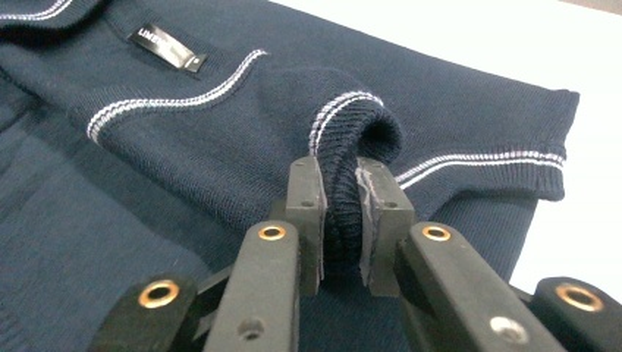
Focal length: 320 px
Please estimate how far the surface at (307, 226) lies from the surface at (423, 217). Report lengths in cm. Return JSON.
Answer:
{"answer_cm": 5.6}
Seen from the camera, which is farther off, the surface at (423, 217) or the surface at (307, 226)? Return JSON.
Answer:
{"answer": "surface at (423, 217)"}
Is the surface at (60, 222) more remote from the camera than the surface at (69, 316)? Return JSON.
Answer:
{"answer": true}
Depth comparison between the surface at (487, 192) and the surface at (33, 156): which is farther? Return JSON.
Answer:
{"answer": "surface at (33, 156)"}
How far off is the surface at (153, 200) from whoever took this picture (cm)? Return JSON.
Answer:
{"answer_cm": 15.0}
